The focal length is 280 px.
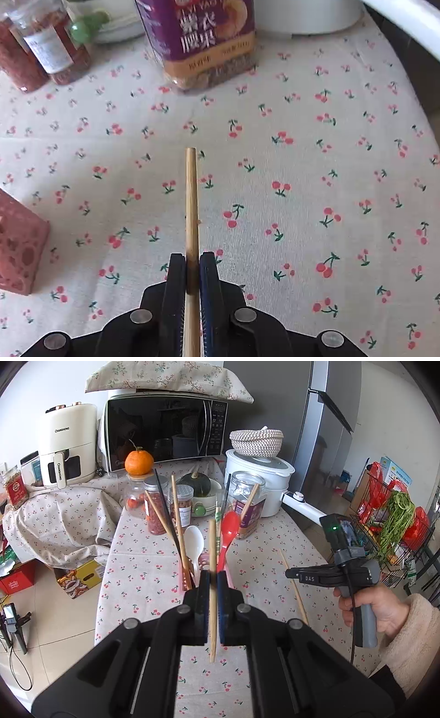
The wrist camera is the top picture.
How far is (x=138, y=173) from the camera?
0.22 m

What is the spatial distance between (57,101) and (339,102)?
29.9 centimetres

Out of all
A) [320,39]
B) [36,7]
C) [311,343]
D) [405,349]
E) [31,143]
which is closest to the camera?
[311,343]

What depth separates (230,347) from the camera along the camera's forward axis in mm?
66

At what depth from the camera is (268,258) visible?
0.587ft

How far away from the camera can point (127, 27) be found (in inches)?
11.06

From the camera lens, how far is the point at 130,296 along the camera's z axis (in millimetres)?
172

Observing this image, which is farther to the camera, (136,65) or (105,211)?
(136,65)

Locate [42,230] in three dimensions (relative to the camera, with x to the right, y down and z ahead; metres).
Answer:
(-0.145, 0.042, 0.194)

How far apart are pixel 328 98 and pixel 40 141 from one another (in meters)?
0.29

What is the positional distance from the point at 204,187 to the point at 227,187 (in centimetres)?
1.7

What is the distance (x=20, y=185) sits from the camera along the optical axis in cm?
22.6

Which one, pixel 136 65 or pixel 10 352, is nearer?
pixel 10 352

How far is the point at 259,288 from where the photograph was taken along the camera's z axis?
0.556 feet

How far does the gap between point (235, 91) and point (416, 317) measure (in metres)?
0.24

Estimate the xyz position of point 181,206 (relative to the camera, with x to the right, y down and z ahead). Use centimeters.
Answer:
(-2.8, 2.0, 20.3)

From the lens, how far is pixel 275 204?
0.648 ft

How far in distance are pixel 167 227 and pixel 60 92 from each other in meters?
0.22

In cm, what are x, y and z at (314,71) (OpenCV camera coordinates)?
(9.7, -10.8, 25.7)

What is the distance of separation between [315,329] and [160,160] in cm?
17.2

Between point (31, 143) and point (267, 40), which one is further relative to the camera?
point (267, 40)

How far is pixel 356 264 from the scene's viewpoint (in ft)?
0.56

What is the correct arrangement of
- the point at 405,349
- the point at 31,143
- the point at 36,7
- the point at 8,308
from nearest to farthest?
the point at 405,349 < the point at 8,308 < the point at 36,7 < the point at 31,143
